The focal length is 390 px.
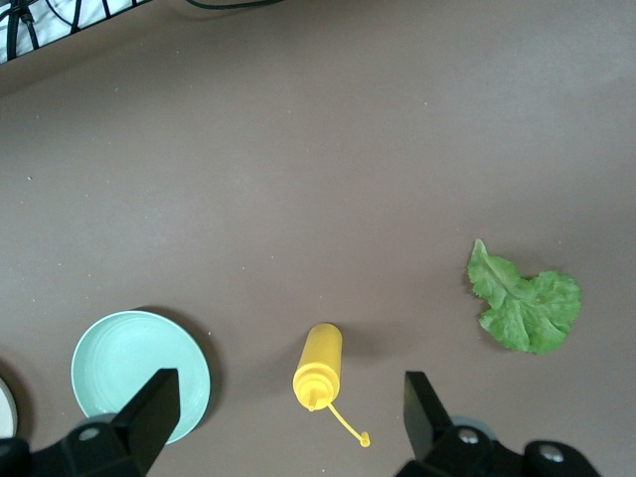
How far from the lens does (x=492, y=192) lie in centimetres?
48.4

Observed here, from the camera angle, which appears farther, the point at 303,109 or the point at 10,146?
the point at 10,146

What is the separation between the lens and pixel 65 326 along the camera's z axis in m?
0.554

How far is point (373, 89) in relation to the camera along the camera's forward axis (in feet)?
1.580

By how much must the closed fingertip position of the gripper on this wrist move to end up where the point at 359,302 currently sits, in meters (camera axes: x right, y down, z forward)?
(0.063, 0.024, 0.350)

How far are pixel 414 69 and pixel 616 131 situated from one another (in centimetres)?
25.7

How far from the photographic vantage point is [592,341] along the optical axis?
1.628 ft

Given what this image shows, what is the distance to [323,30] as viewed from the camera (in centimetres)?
47.8

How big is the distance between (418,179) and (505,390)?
30.6 centimetres

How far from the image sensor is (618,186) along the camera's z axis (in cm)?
47.2

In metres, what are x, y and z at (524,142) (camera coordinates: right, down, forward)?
(0.253, -0.121, 0.474)

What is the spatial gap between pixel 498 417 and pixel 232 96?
0.556 metres

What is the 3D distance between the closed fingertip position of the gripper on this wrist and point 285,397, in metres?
0.410

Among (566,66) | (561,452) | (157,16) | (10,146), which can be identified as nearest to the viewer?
(561,452)

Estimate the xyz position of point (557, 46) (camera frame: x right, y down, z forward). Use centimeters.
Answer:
(28.6, -23.4, 45.9)

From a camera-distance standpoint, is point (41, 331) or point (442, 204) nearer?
point (442, 204)

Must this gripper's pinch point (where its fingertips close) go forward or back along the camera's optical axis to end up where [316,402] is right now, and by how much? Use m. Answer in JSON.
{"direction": "forward", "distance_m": 0.209}

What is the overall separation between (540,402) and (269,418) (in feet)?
1.213

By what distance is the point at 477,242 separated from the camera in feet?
1.613

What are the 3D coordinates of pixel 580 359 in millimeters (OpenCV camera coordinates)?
(342, 157, 500)

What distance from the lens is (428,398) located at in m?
0.125

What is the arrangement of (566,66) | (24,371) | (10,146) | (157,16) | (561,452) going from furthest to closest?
(24,371) > (10,146) > (157,16) > (566,66) > (561,452)

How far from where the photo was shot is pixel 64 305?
550 mm

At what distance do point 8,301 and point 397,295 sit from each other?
56.0cm

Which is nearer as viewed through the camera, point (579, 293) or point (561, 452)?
point (561, 452)

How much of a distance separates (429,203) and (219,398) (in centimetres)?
39.9

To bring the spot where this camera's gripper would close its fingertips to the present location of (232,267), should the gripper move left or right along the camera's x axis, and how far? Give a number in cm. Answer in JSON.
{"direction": "left", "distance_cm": 10.9}
